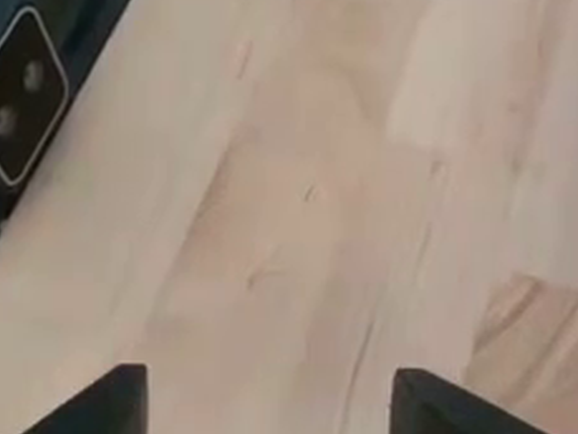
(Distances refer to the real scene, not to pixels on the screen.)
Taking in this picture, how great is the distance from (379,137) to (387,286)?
0.176 feet

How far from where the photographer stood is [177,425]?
0.229 metres

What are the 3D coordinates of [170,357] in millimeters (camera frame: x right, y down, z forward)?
(-35, 42, 238)

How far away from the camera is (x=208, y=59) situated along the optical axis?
29.1 centimetres

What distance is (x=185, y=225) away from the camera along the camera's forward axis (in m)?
0.259

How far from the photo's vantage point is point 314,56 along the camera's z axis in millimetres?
293

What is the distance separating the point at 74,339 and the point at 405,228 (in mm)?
107

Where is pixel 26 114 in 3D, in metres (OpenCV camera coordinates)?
(-0.081, -0.031, 0.248)

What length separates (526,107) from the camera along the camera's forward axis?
0.284m

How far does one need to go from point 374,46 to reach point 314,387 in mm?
125

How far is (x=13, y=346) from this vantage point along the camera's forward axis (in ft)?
0.781

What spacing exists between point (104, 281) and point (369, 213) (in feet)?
0.281

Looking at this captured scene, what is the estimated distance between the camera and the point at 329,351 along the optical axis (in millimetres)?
241

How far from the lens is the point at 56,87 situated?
260 millimetres

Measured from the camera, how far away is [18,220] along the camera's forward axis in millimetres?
259

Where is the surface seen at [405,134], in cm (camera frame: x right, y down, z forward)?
(3.7, -2.6, 27.8)

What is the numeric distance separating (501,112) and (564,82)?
0.025m

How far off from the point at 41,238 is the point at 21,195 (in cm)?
1.8
